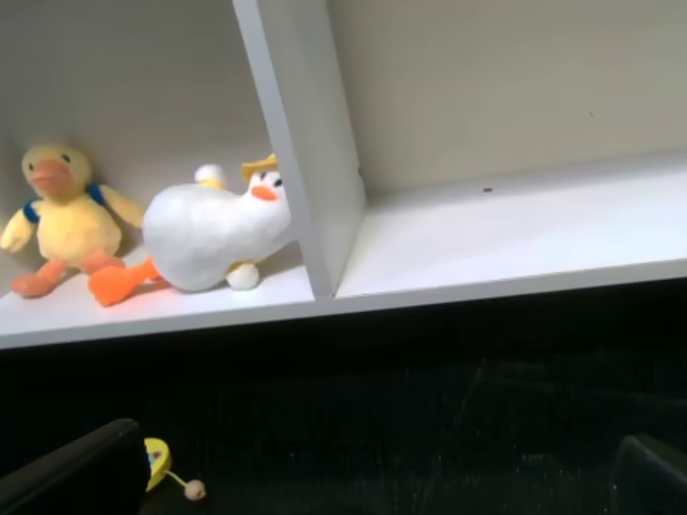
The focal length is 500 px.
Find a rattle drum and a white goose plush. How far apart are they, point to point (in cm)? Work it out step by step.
Rattle drum: at (161, 457), depth ≈ 34.0 cm
White goose plush: at (213, 231), depth ≈ 33.7 cm
Gap across the image ≈ 15.9 cm
Depth gap = 34.0 - 33.7 = 0.3 cm
Straight-line distance = sqrt(gap across the image^2 + depth gap^2) = sqrt(15.9^2 + 0.3^2) = 15.9 cm
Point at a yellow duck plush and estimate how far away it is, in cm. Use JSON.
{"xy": [61, 217], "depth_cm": 42.2}
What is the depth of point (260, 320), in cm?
33.4
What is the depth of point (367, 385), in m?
0.376
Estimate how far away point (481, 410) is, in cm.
33.3
